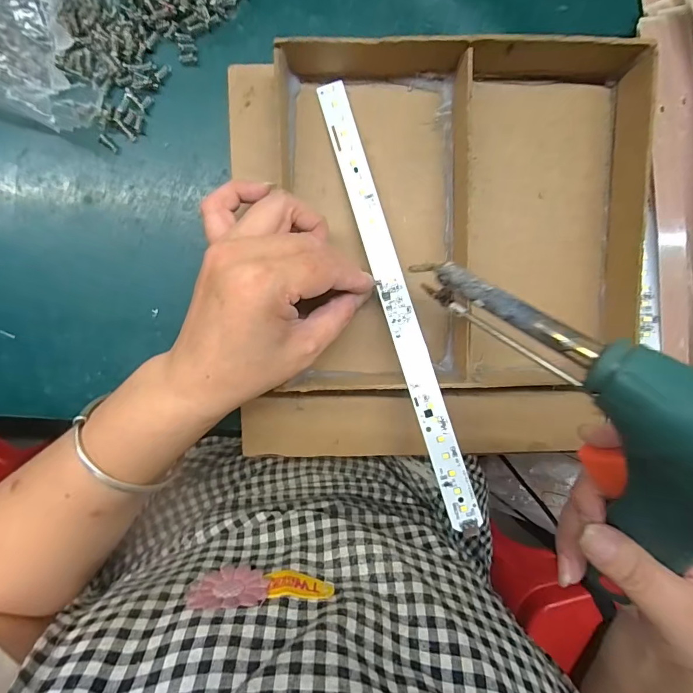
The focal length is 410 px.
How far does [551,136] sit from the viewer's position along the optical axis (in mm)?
273

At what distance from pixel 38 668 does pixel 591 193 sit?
15.20 inches

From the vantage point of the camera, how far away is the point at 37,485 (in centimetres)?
22.7

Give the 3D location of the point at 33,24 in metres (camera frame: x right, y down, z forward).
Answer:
(-0.185, -0.191, 0.242)

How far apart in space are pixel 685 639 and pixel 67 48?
0.448 m

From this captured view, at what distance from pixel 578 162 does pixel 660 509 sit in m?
0.222

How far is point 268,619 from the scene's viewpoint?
0.626ft

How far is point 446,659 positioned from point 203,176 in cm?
30.7

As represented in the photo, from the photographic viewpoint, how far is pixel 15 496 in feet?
0.748

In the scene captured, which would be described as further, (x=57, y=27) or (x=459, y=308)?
(x=57, y=27)

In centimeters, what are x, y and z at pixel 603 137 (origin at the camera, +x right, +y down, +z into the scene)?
(17.1, -13.9, 27.2)

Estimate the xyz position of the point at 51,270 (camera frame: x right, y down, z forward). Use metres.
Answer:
(-0.199, -0.051, 0.275)

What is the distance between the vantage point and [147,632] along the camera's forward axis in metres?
0.181

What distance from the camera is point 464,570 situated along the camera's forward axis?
0.810 ft

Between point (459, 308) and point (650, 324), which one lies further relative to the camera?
point (650, 324)

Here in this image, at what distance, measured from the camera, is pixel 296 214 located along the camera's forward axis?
22.8 centimetres

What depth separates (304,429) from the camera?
281mm

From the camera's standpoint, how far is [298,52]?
0.796 ft

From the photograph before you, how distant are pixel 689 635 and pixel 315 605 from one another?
163mm

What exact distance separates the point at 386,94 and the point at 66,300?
9.97 inches

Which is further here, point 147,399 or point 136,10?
point 136,10
